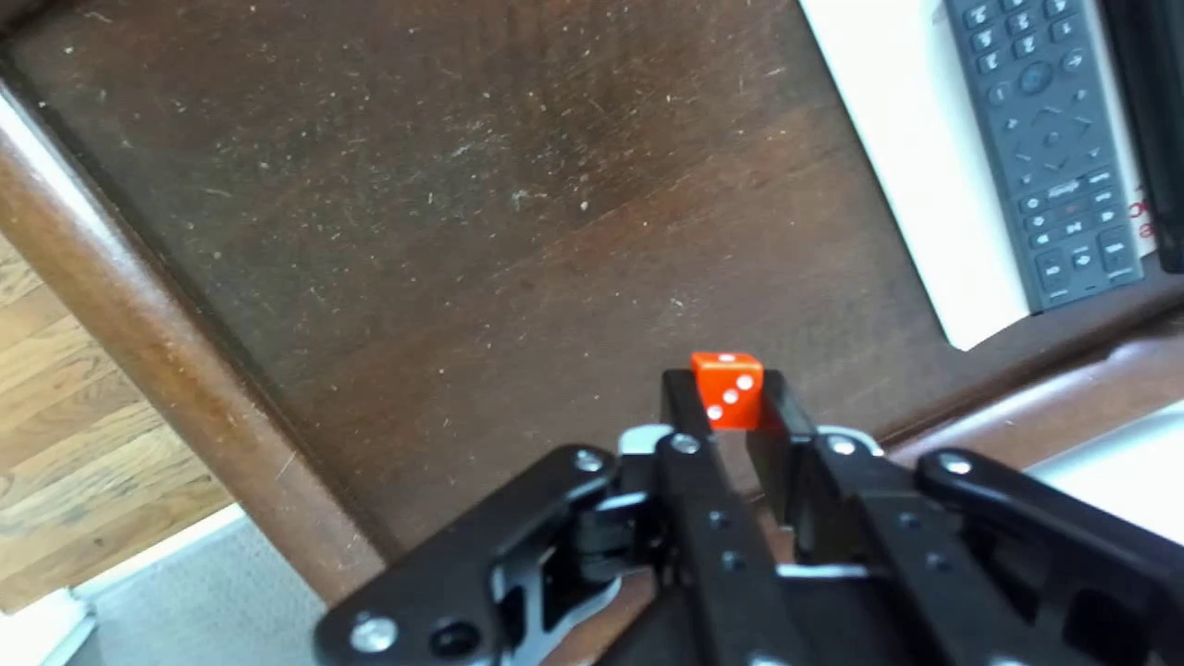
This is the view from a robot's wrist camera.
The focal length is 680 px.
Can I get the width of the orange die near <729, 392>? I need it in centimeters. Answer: approximately 1.4 centimeters
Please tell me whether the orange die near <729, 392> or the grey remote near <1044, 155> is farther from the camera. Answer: the grey remote
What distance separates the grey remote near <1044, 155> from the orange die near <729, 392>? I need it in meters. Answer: approximately 0.219 meters
